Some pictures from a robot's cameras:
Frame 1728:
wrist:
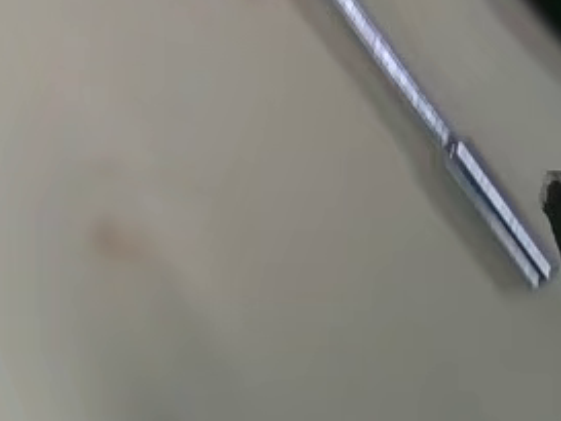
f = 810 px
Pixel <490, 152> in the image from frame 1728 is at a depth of 18.8 centimeters.
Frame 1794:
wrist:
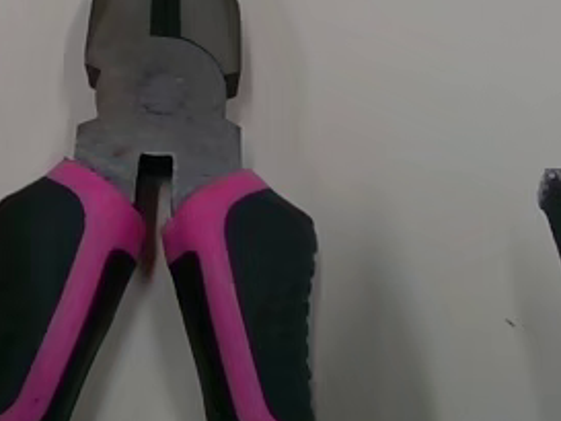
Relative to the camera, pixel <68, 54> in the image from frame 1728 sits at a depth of 18.9 centimeters.
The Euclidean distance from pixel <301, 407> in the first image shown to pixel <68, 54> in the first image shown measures 9.6 centimeters.
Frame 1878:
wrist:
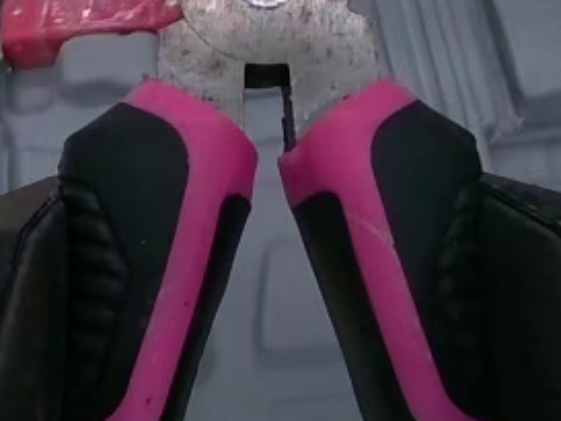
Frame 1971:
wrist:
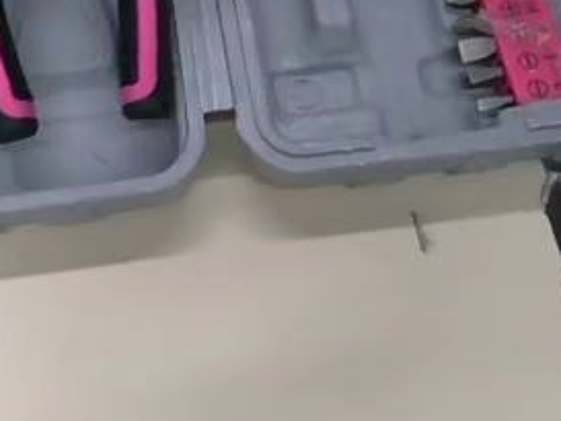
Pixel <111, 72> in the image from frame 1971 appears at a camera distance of 21.0 centimeters.
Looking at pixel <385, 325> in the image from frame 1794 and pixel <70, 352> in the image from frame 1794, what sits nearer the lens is pixel <70, 352> in the image from frame 1794.
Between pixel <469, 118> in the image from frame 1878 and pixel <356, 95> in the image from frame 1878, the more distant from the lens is pixel <469, 118> in the image from frame 1878.
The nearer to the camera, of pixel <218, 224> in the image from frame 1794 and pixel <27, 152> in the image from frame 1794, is pixel <218, 224> in the image from frame 1794.
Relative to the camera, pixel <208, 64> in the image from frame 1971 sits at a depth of 20.2 centimeters.
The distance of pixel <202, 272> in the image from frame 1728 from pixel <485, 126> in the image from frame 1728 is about 7.2 centimeters.
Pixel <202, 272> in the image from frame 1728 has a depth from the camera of 18.2 centimeters.
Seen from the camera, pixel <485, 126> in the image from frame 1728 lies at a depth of 18.9 centimeters.
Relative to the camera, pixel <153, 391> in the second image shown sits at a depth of 12.7 centimeters.
